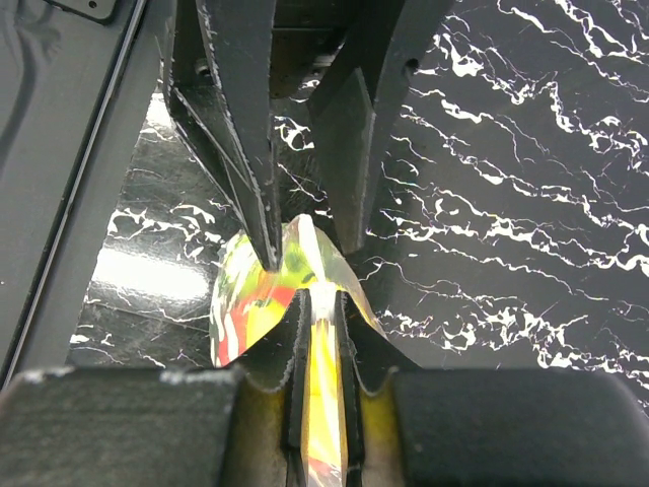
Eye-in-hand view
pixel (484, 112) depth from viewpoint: 44.8 cm
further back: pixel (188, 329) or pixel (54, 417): Pixel (188, 329)
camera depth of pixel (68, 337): 34.2 cm
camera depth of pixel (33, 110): 32.9 cm
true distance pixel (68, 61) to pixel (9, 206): 13.2 cm
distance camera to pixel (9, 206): 32.5 cm
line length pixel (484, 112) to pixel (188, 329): 39.1 cm
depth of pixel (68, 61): 33.6 cm
